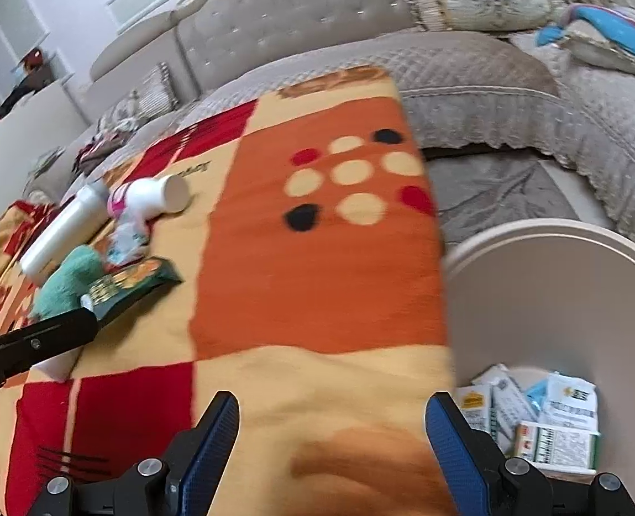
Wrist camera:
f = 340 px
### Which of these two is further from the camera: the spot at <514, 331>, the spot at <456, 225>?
The farther one is the spot at <456, 225>.

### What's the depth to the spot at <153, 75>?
I'd say 151.2 centimetres.

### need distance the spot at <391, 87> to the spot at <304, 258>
~31.9 centimetres

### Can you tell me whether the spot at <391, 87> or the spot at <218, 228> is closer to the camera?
Closer: the spot at <218, 228>

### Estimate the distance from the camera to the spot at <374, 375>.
I'd say 14.2 centimetres.

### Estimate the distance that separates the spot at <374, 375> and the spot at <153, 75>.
Looks like 196.5 centimetres.

